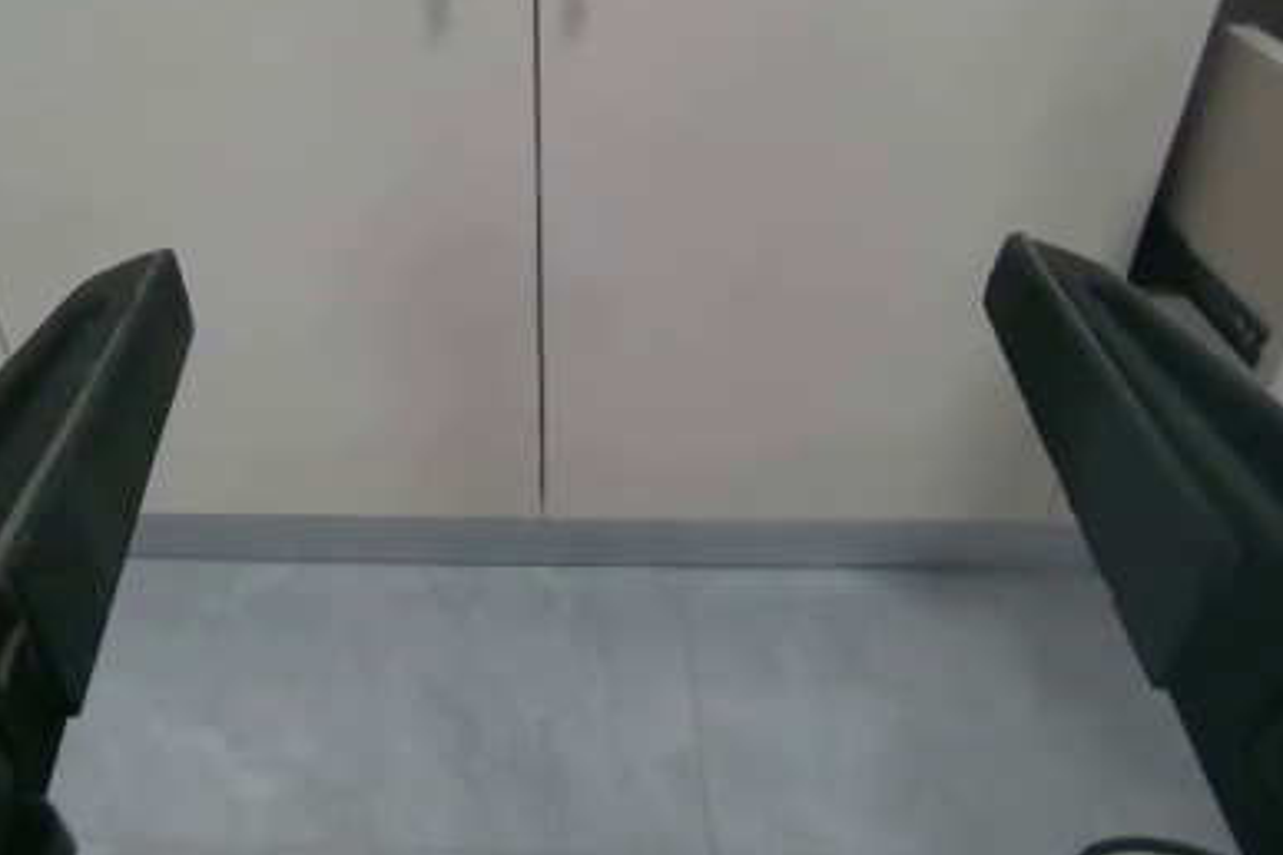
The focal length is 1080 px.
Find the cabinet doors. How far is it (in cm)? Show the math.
Location: (551, 84)
Edge pixels: (542, 120), (1178, 120)
Size in the image = 1178 - 542 = 636 px
Real size ≈ 40.9 cm
Distance from the camera = focal length · real size / size in the image = 1080 · 40.9 / 636 = 69.5 cm
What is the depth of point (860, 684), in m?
0.91
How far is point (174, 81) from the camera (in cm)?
68.6
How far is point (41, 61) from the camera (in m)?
0.68
